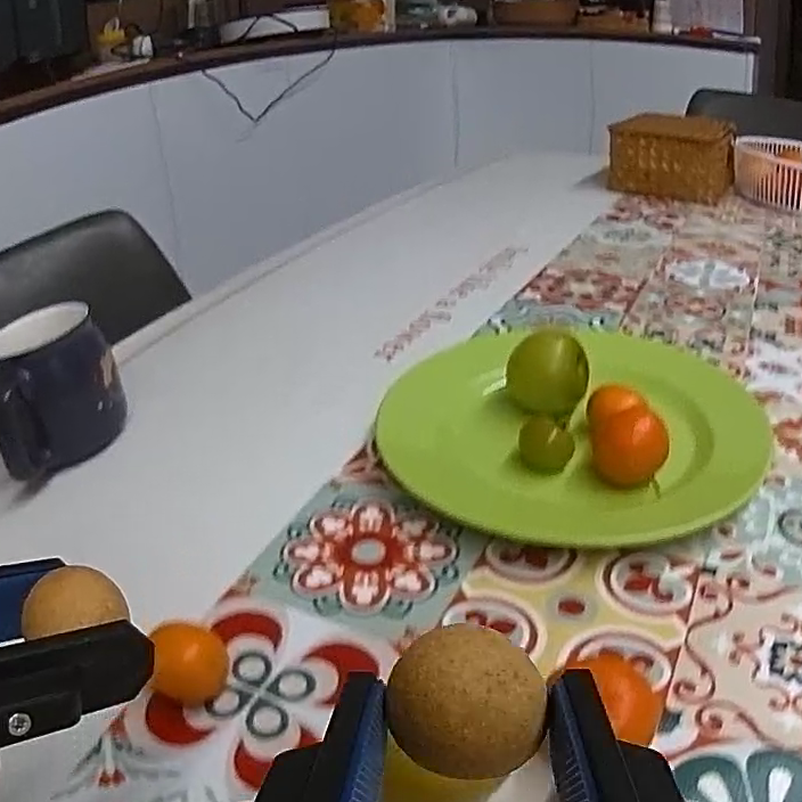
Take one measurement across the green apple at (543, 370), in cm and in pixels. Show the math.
Actual size ≈ 4.8 cm
Edges: (507, 362), (589, 380)
Size in the image = √((589 - 507)² + (380 - 362)²) = 84 px
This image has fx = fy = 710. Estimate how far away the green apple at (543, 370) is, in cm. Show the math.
Depth = focal length × actual size / size in the image = 710 × 4.8 / 84 = 40.6 cm
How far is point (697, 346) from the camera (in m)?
0.49
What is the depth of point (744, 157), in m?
0.87
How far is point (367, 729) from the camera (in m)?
0.10
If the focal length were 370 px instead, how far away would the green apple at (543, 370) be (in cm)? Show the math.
Depth = focal length × actual size / size in the image = 370 × 4.8 / 84 = 21.1 cm
